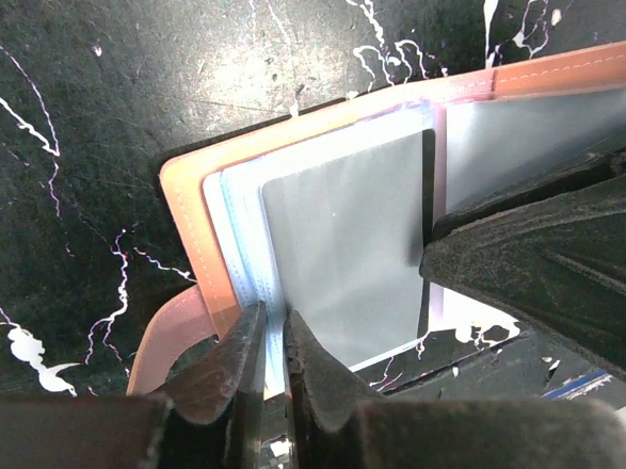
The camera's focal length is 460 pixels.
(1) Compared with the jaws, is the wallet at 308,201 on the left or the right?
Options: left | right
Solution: right
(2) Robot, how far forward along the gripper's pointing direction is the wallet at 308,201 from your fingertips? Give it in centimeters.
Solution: 1.6 cm.
